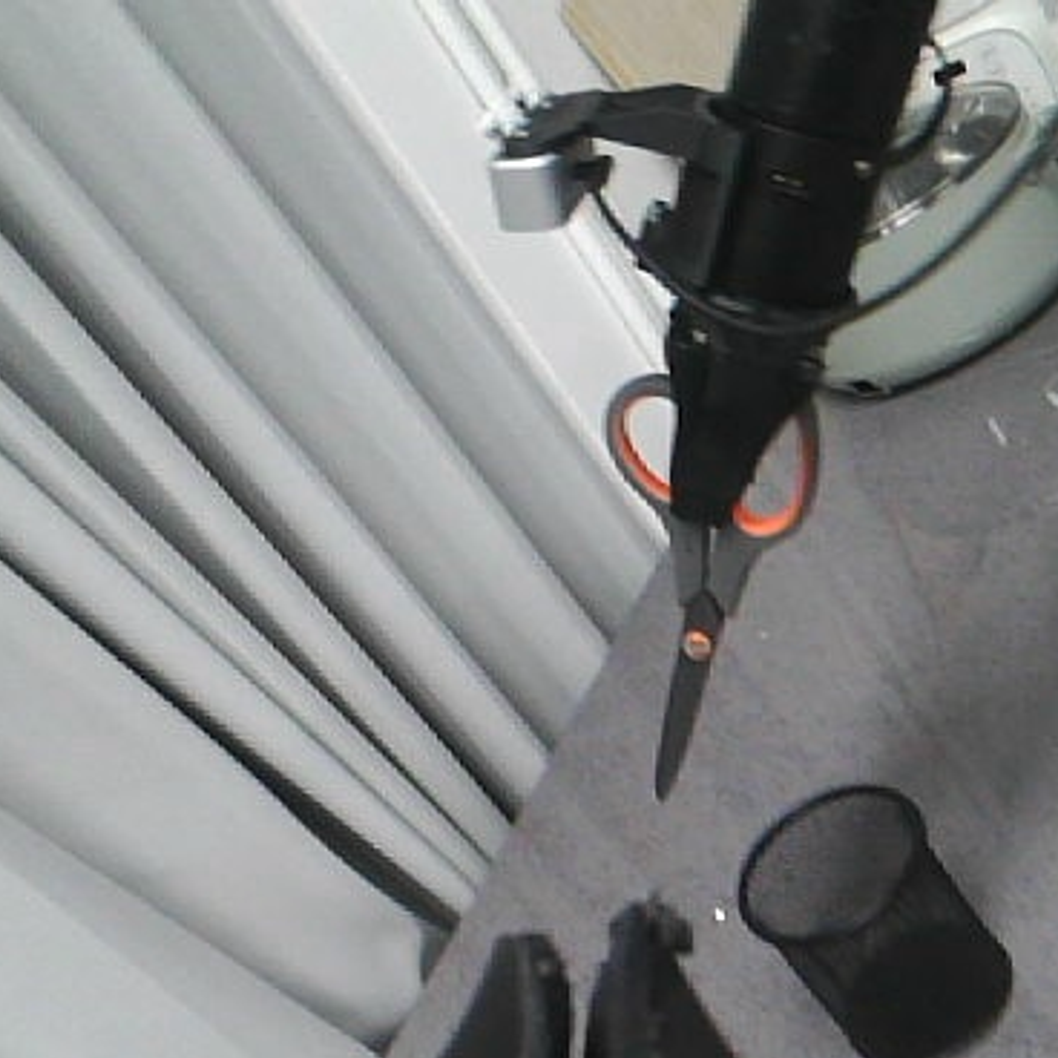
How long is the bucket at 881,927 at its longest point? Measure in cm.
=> about 12.5 centimeters
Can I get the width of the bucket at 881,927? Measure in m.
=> about 0.076 meters
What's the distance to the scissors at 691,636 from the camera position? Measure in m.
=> about 0.552 meters
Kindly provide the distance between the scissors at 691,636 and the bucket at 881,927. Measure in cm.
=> about 14.3 centimeters
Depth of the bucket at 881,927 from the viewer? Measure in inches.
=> about 22.6 inches
